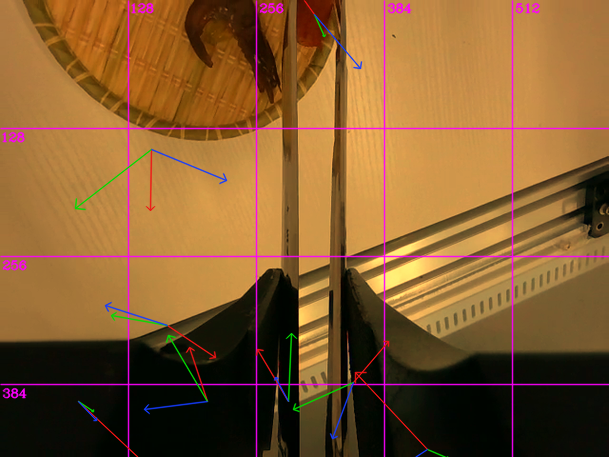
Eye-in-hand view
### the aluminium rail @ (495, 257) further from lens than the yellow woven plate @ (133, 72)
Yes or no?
Yes.

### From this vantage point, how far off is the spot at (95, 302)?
Around 0.285 metres.

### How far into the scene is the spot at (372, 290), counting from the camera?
Around 0.117 metres.

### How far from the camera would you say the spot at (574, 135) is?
Around 0.353 metres.

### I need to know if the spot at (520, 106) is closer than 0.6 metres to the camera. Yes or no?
Yes.

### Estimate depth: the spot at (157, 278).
Around 0.292 metres.

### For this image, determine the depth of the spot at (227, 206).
Around 0.286 metres.

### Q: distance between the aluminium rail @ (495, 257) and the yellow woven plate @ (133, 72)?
Around 0.361 metres.

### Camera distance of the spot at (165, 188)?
Around 0.268 metres.

